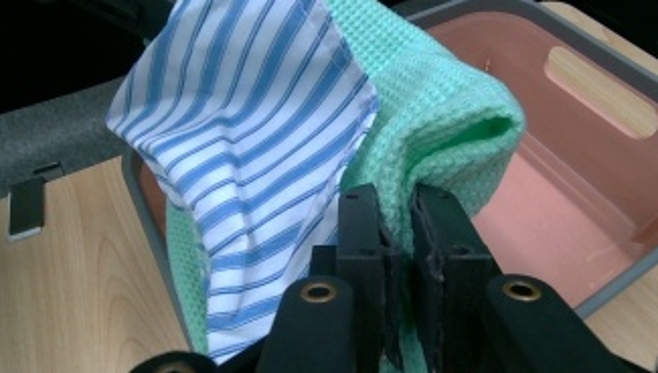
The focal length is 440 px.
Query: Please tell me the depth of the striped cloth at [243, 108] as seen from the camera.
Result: Maybe 14.1 cm.
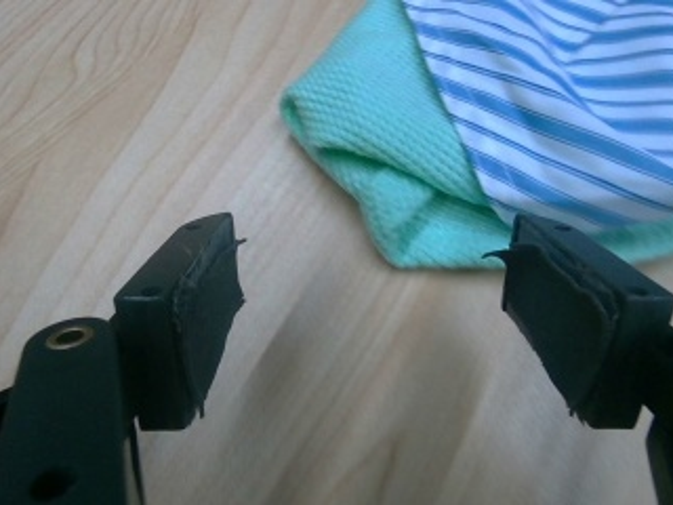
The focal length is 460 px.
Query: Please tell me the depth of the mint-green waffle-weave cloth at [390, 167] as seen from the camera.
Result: Maybe 12.8 cm.
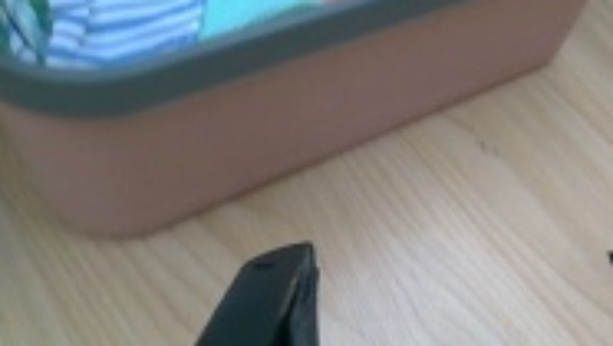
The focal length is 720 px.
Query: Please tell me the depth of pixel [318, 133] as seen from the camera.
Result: Maybe 27.5 cm.
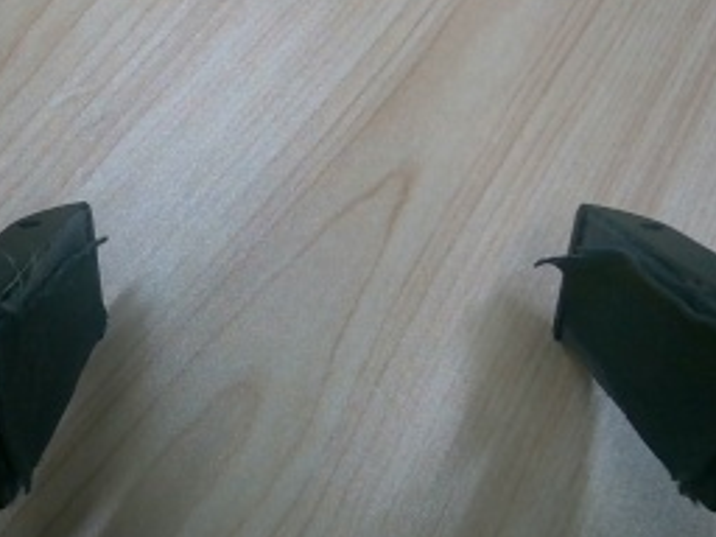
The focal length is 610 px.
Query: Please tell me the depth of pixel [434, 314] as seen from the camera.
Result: Maybe 10.7 cm.
